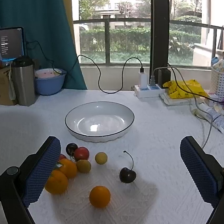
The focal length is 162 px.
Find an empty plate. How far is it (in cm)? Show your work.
Position in the image: (75, 122)
Edges: (65, 124), (134, 119)
Apparent size = sqrt((134 - 65)^2 + (124 - 119)^2) = 69 px
Actual size: about 17.0 cm
Depth = focal length * actual size / apparent size = 162 * 17.0 / 69 = 39.9 cm
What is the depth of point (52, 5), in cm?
49.7
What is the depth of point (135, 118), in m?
0.446
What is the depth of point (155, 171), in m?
0.265
